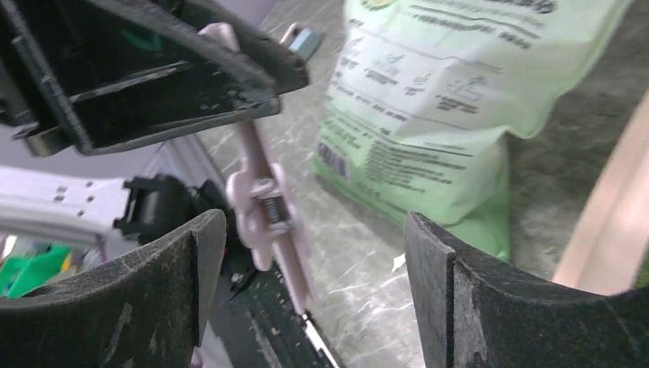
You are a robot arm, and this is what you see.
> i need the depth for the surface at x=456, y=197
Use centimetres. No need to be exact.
30 cm.
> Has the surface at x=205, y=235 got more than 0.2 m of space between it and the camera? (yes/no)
No.
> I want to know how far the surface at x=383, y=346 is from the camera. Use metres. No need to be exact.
0.38 m.
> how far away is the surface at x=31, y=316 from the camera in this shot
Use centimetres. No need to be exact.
5 cm.
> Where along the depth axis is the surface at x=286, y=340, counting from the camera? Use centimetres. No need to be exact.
45 cm.
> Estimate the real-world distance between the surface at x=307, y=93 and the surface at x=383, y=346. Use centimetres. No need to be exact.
35 cm.
